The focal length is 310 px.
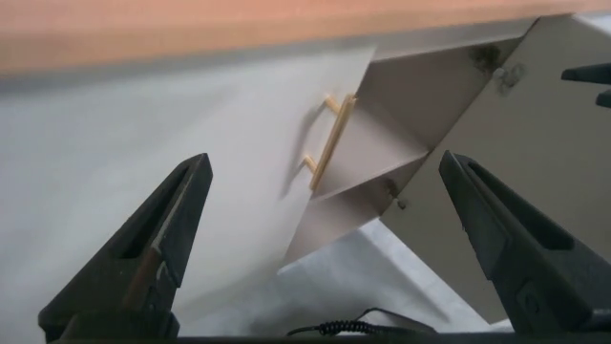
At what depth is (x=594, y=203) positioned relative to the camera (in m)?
0.522

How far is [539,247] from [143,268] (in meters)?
0.095

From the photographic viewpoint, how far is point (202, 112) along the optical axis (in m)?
0.226

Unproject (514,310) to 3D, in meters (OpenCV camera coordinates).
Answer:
(0.057, 0.037, 0.083)

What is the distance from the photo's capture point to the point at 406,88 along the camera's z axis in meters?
0.730

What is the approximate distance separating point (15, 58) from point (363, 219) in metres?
0.922

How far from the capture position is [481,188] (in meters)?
0.098

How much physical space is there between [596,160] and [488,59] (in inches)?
9.54

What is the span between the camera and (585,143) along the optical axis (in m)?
0.499

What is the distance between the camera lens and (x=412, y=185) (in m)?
0.808

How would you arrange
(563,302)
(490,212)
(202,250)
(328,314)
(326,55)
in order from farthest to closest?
(328,314)
(202,250)
(326,55)
(490,212)
(563,302)

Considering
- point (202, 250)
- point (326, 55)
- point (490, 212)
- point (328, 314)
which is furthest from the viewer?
point (328, 314)

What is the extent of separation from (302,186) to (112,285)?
378 millimetres

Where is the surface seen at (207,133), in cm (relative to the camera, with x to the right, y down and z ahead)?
(-7.6, -3.3, 24.6)

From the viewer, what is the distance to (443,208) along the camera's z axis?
30.12 inches

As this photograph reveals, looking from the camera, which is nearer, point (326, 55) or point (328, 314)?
point (326, 55)

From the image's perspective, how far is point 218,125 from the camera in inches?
9.69

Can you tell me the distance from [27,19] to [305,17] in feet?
0.422

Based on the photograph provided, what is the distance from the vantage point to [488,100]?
0.589 metres

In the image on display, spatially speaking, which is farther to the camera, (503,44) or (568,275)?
(503,44)

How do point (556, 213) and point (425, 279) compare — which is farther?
point (425, 279)

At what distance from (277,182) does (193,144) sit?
153 mm

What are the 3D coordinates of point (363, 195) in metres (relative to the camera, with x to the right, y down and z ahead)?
(0.189, 0.064, 0.989)
